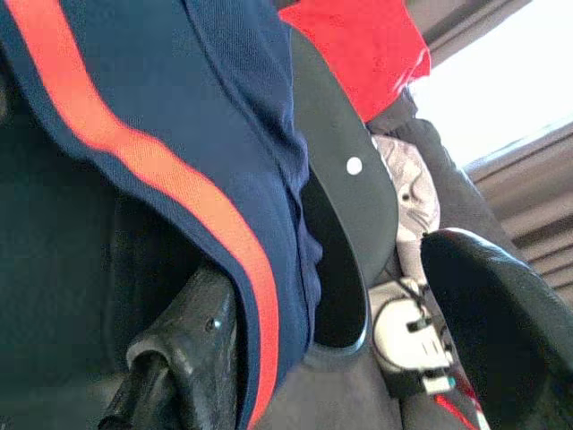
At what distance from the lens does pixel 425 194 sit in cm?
86.0

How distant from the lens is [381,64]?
86.2 cm

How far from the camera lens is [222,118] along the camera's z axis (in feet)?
0.40

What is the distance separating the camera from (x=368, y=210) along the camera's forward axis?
45.2 centimetres

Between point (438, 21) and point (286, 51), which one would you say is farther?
point (438, 21)

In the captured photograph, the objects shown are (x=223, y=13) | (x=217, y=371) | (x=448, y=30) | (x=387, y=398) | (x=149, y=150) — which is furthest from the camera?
(x=448, y=30)

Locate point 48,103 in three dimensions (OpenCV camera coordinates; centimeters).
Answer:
(-5.7, -2.6, 8.7)

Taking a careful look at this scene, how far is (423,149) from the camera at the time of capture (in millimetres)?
1013

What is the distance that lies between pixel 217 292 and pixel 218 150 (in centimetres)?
5.2

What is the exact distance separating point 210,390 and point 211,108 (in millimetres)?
88

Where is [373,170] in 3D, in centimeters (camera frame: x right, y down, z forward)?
(11.6, -5.4, 48.6)

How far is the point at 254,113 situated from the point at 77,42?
6.1cm

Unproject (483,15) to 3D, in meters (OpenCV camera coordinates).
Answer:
(0.557, -0.555, 1.030)

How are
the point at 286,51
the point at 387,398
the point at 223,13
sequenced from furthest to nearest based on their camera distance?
the point at 387,398
the point at 286,51
the point at 223,13

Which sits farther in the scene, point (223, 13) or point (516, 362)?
point (223, 13)

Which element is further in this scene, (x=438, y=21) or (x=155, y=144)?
(x=438, y=21)

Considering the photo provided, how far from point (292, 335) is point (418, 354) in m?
0.81

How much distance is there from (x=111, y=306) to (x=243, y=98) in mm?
82

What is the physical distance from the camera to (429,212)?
858 millimetres

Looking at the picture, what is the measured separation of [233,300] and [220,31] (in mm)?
100

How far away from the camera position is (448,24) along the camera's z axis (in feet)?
3.52

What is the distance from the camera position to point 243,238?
8.1 cm

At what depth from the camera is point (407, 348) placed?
808mm
